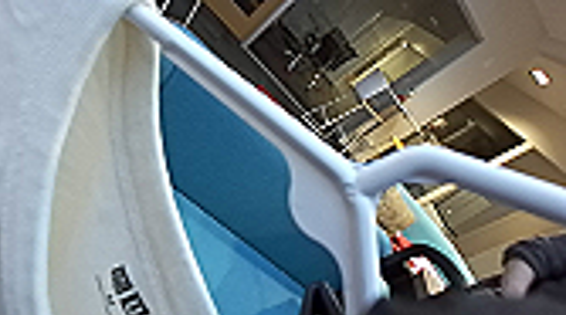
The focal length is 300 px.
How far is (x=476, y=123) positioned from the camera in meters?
3.935

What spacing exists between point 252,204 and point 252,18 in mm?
3163

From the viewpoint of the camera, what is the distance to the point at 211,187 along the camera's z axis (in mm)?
854

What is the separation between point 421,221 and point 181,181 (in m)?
1.532

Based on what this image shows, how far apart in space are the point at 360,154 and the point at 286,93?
1.183 meters

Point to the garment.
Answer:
[66, 160]

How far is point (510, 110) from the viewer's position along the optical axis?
3.894 meters

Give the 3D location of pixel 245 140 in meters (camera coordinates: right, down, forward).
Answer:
(-0.098, -0.044, 0.800)

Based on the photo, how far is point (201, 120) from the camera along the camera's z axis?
773 mm

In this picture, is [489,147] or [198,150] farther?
[489,147]

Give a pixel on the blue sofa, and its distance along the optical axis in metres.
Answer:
(221, 194), 0.864 metres

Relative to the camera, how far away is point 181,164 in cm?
82.2

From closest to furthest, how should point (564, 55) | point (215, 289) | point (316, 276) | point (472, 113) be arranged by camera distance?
point (215, 289) → point (316, 276) → point (564, 55) → point (472, 113)

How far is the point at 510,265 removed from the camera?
0.943m

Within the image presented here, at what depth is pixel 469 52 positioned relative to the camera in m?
3.386

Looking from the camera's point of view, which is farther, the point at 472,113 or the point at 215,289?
the point at 472,113

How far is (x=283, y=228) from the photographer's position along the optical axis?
36.12 inches

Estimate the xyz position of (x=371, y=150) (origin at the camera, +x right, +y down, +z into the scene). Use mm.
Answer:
(1069, -81, 3718)

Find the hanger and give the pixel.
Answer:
(276, 140)

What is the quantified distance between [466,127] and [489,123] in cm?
29.4
